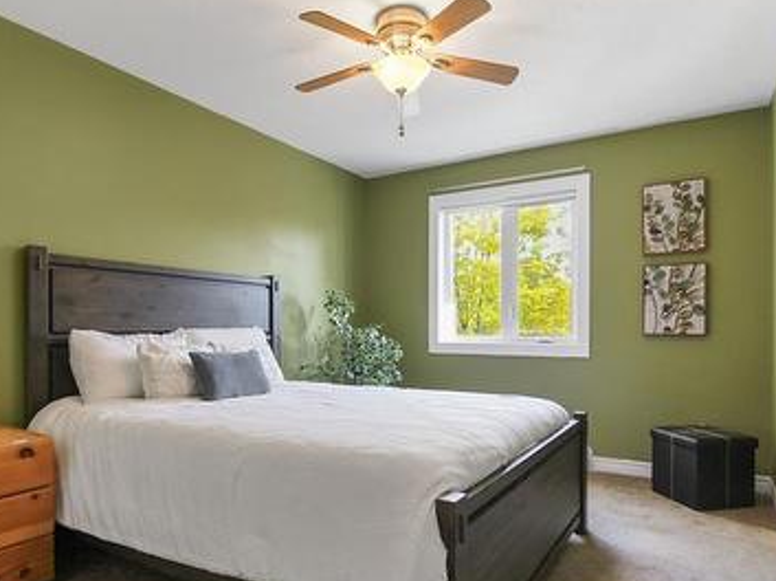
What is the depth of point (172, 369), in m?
2.79
